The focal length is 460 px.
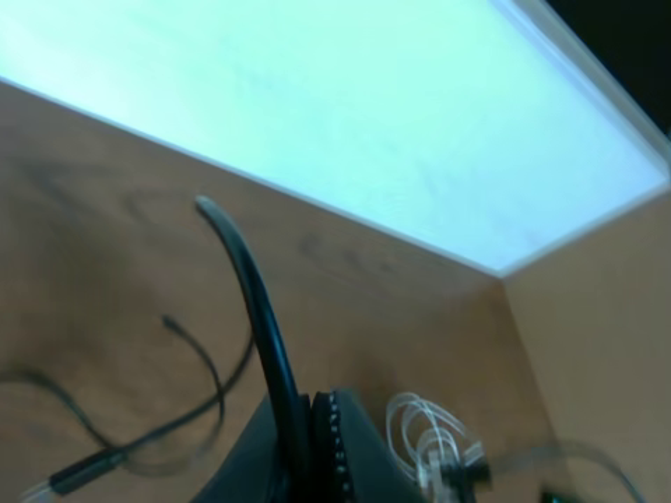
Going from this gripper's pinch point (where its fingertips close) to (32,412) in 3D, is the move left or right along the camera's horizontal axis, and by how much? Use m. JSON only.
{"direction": "left", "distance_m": 0.228}

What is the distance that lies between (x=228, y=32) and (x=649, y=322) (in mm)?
787

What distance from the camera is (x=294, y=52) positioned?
47.6 cm

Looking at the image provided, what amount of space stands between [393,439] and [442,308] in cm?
29.1

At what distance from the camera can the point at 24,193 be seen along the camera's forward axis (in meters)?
0.409

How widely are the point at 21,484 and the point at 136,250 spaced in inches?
8.88

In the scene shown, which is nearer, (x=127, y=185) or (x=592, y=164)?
(x=127, y=185)

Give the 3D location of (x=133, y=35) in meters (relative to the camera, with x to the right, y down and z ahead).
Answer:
(-0.197, -0.211, 0.430)

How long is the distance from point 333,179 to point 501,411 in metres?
0.481

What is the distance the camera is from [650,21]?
602 mm

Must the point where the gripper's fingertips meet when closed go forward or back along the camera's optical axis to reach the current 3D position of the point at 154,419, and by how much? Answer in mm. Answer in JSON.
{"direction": "forward", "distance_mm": 300}

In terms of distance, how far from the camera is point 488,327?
879 mm

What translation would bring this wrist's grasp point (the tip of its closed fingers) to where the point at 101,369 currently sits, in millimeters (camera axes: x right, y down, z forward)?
(-199, 70, 290)

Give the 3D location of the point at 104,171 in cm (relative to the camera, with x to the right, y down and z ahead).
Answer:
(-25.2, -8.7, 47.9)

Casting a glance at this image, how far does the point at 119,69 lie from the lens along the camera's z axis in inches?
17.97

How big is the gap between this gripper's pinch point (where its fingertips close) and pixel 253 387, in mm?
406

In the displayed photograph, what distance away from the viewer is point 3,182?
401 millimetres

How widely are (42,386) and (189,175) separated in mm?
296

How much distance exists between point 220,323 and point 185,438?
12.4cm

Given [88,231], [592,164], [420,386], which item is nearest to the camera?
[88,231]

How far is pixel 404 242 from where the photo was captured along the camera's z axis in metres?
0.820

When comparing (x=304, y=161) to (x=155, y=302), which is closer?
(x=155, y=302)

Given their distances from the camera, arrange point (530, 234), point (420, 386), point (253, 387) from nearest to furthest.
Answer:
1. point (253, 387)
2. point (420, 386)
3. point (530, 234)

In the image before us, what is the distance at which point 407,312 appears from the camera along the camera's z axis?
72.7 centimetres

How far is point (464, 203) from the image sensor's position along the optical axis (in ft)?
2.492

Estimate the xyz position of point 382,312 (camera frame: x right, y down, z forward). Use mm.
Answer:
(69, 91, 685)

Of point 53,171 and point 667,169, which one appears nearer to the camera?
point 53,171
